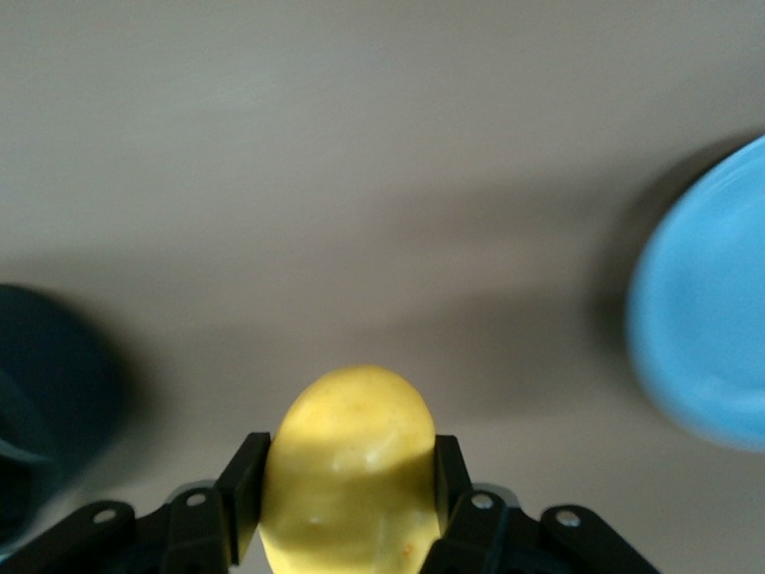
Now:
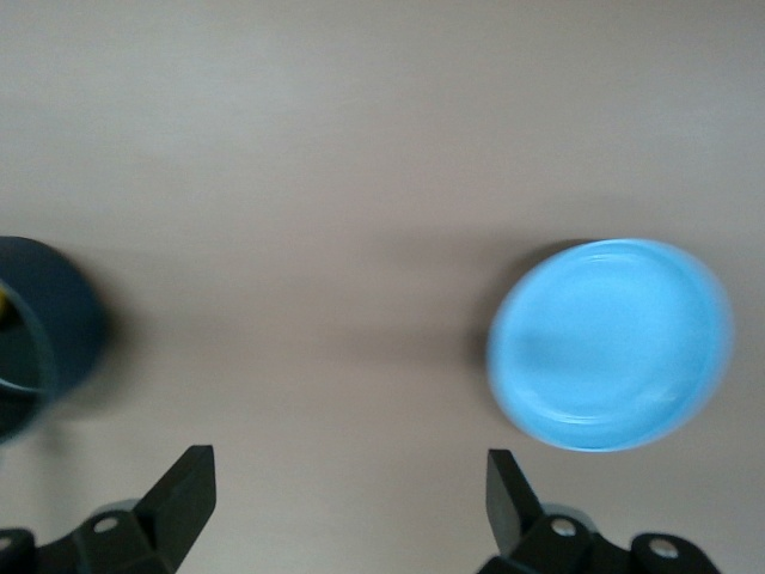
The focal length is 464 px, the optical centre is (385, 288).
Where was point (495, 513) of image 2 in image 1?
on the gripper
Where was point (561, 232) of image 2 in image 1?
[704, 140]
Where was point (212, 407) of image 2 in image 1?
hidden
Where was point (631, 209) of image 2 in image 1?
out of view
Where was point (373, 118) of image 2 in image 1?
[391, 28]
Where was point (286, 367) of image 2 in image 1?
hidden
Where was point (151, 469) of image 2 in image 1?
hidden
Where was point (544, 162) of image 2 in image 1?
[665, 34]
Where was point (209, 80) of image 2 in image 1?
[157, 27]
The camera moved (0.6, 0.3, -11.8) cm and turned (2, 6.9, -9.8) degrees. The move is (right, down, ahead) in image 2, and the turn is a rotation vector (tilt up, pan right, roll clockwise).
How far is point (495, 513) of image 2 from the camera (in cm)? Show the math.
In image 1: it moves with the camera, so can't triangulate
Estimated depth ≈ 13.6 cm
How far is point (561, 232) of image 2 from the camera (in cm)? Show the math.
In image 1: (704, 140)
Lens distortion: small
With the camera's turn undone = (704, 140) rotated by (-2, -6.9, 9.8) degrees = (643, 215)
Shift in x = 643 - 561 = 82 px
Pixels from centre = 643 - 385 = 258 px
Depth = (focal length * move right - pixels from centre * move ahead) / shift = (464 * 0.6 - 258 * (-11.8)) / 82 = (278.4 - (-3044.4)) / 82 = 3322.8 / 82 = 40.5 cm
